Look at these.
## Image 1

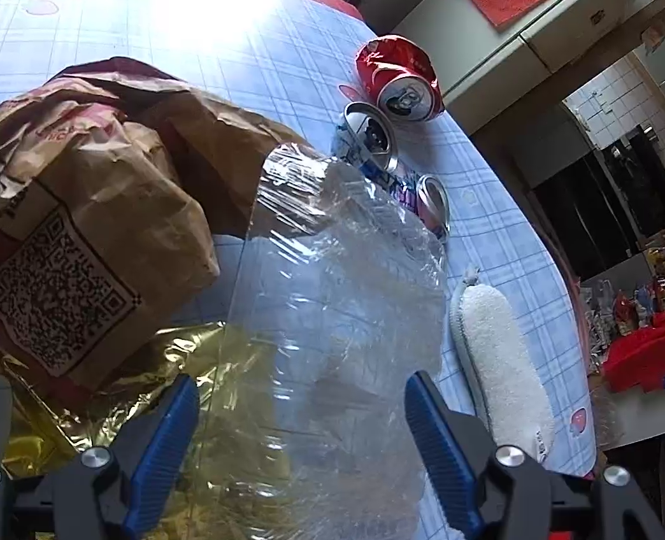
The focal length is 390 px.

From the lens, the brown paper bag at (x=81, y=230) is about 0.085 meters away.
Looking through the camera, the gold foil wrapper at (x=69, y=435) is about 0.090 meters away.
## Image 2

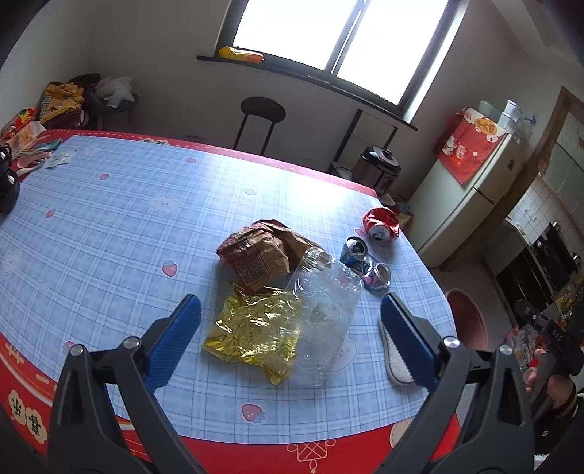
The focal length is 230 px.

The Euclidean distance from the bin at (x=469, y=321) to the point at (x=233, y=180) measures 0.843 meters.
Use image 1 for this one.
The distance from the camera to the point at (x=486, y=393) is 0.244 meters.
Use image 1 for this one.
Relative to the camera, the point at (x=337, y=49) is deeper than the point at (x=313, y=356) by 0.249 meters.
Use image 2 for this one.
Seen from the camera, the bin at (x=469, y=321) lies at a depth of 0.537 meters.
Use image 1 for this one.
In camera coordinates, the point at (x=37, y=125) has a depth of 0.080 meters.
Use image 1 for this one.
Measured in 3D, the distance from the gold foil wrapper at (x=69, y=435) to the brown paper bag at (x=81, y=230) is 0.062 meters.
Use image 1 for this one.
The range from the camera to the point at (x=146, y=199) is 0.096 meters.
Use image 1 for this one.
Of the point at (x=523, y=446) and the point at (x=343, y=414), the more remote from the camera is the point at (x=523, y=446).
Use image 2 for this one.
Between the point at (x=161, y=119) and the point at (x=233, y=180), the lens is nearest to the point at (x=233, y=180).
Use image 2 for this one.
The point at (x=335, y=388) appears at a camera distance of 0.256 meters.
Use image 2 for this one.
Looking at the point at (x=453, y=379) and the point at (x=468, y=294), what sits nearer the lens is the point at (x=453, y=379).
